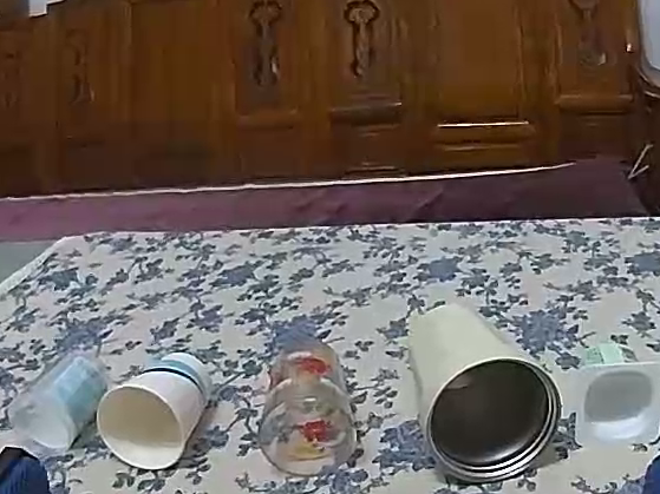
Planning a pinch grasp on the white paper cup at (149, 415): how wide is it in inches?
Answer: 2.6 inches
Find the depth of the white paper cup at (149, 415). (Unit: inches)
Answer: 19.7 inches
